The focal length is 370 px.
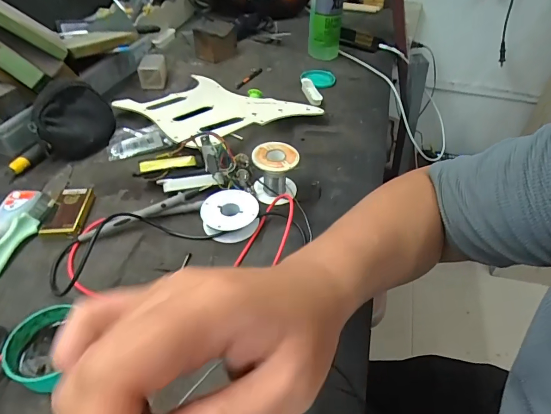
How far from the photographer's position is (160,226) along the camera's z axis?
41.7 cm

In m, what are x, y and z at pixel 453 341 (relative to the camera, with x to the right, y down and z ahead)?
(0.525, 0.395, 1.046)

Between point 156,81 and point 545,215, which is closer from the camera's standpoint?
point 545,215

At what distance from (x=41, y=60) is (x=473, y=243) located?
56.6cm

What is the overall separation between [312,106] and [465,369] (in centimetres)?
46.0

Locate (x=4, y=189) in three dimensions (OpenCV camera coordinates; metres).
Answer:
(-0.319, -0.021, 0.473)

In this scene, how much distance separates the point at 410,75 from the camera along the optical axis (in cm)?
79.2

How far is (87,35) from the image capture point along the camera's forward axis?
63.9 cm

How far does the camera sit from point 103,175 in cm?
48.4

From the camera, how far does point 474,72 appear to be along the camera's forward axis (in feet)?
4.029

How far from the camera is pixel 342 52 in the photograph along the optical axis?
784 mm

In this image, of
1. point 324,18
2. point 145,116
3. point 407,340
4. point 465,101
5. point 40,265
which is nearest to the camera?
point 40,265

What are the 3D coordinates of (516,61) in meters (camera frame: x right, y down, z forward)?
(0.765, -0.463, 1.106)

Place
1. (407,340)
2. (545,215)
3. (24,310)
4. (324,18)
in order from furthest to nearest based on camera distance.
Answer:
(407,340) > (324,18) > (24,310) > (545,215)

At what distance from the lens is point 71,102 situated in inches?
19.89

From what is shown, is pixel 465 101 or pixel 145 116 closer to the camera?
pixel 145 116

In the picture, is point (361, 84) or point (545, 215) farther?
point (361, 84)

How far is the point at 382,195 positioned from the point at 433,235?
66 millimetres

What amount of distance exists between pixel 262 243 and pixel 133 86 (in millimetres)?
403

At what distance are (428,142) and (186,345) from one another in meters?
1.358

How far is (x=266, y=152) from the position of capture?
432 mm

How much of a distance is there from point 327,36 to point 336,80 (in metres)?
0.124

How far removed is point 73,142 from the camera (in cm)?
49.3
